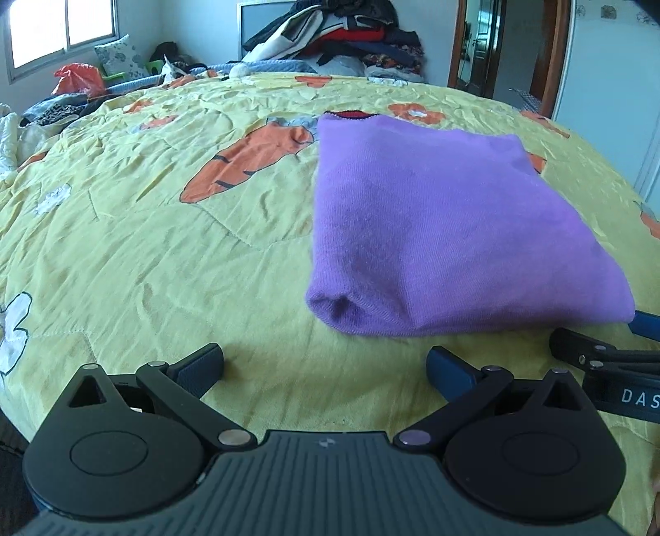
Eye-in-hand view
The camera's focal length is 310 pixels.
Estimate, in the real 3D scene, the distance from point (339, 63) to point (171, 362). Use centimeters. Leave out the unit.
208.5
I'd like to know the distance between point (175, 339) and point (559, 333). Use centimeters. Leave out the unit.
21.4
What's the z-distance of point (339, 63) from the camera in centimeters? Leave out the unit.
165.0
